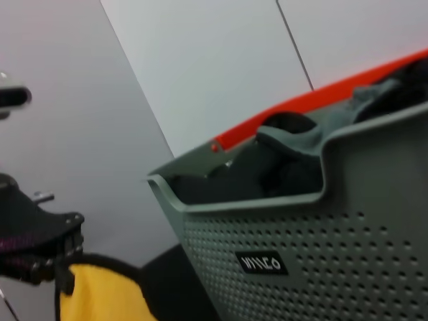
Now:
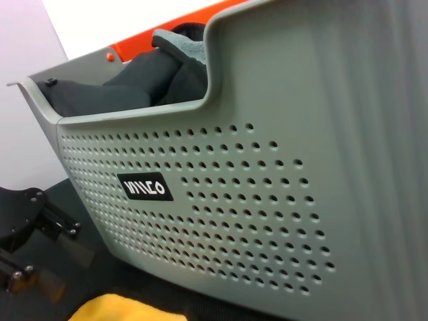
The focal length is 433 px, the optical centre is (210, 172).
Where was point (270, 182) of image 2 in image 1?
[381, 260]
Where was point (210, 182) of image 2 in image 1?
[324, 259]
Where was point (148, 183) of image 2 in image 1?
[264, 259]
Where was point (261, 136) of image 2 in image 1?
[372, 222]
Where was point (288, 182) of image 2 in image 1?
[398, 259]
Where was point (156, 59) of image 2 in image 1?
[262, 153]
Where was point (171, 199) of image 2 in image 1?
[287, 273]
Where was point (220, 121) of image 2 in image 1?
[333, 209]
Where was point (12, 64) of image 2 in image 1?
[121, 152]
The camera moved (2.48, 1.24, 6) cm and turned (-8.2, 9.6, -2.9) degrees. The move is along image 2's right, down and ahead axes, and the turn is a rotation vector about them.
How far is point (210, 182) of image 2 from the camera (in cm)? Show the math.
In image 1: (324, 259)
Lens distortion: small
Corrected for the turn = (324, 259) rotated by (8.2, -9.6, 2.9) degrees = (245, 198)
Disparity in x = 245 - 210 = 35 px
Pixels from centre = 245 - 210 = 35 px
Depth = (focal length * move right - pixels from centre * move ahead) / disparity = (433 * 2.48 - 35 * 6) / 35 = (1073.84 - 210) / 35 = 863.84 / 35 = 24.7 cm
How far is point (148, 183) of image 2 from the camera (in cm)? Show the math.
In image 1: (264, 259)
Lens distortion: small
Corrected for the turn = (264, 259) rotated by (8.2, -9.6, 2.9) degrees = (188, 196)
Disparity in x = 188 - 148 = 40 px
Pixels from centre = 188 - 210 = -22 px
Depth = (focal length * move right - pixels from centre * move ahead) / disparity = (433 * 2.48 - (-22) * 6) / 40 = (1073.84 - (-132)) / 40 = 1205.84 / 40 = 30.1 cm
